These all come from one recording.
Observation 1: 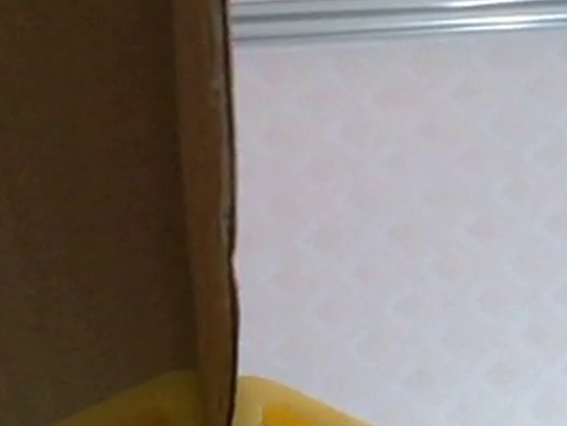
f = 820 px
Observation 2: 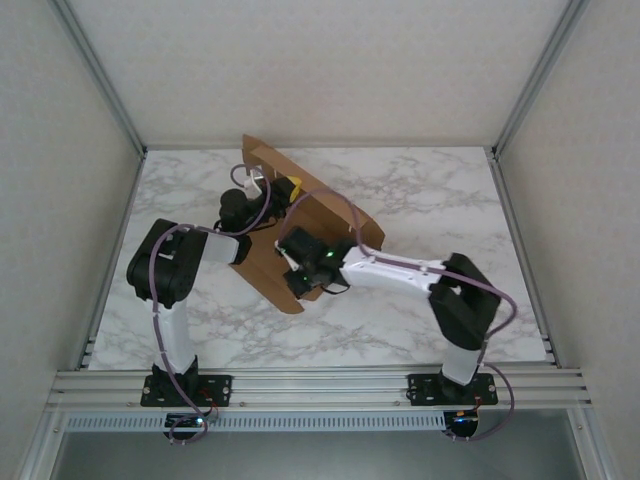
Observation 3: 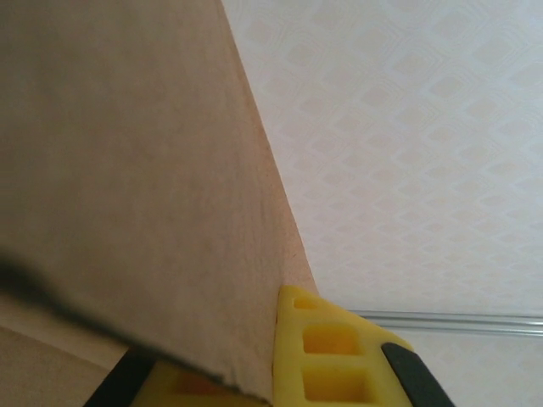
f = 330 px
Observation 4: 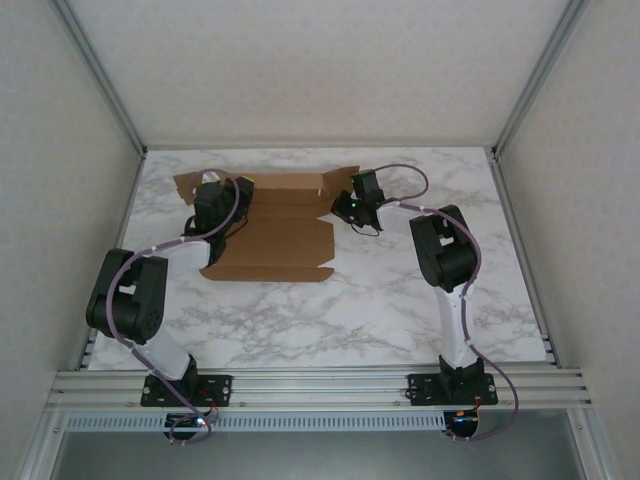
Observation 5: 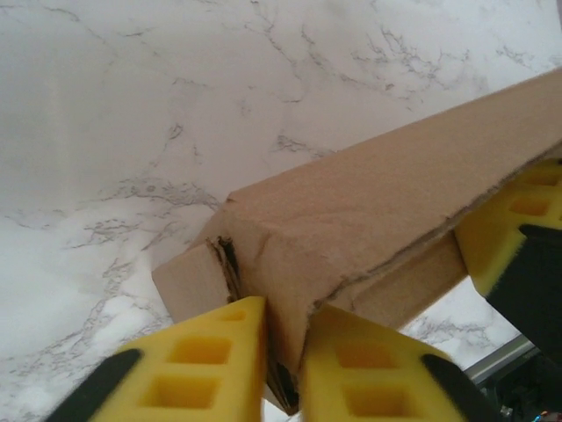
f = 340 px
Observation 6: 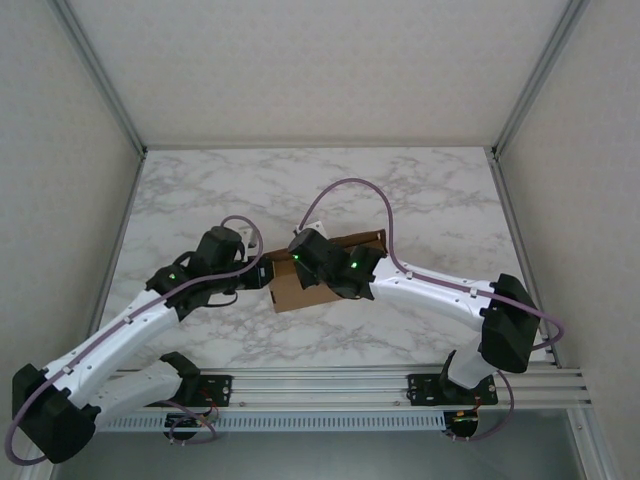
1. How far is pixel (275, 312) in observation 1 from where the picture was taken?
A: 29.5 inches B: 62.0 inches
A: 29.5 inches
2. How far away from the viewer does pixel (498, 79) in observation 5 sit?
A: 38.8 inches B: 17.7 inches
B: 17.7 inches
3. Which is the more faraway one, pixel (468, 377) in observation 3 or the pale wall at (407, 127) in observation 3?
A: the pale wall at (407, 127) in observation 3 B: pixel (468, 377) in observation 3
B: pixel (468, 377) in observation 3
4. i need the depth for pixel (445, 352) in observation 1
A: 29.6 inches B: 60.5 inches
A: 29.6 inches
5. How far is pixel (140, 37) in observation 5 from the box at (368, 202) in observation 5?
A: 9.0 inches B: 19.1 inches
A: 9.0 inches
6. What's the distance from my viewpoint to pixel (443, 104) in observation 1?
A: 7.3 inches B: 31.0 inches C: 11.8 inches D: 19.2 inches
B: 31.0 inches
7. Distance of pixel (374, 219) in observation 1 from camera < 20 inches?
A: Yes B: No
B: No
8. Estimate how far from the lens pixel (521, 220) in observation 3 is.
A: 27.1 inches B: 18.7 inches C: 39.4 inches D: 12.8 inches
B: 18.7 inches
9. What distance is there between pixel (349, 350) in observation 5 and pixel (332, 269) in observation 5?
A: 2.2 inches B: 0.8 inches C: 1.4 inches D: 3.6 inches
B: 0.8 inches
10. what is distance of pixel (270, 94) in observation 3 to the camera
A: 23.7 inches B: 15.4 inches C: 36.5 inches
B: 15.4 inches
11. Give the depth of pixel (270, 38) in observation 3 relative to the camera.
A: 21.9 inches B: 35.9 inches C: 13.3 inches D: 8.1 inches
C: 13.3 inches
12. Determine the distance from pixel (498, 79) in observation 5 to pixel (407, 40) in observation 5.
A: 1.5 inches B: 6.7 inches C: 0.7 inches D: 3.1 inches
B: 6.7 inches
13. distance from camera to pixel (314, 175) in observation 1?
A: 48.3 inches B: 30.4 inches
B: 30.4 inches
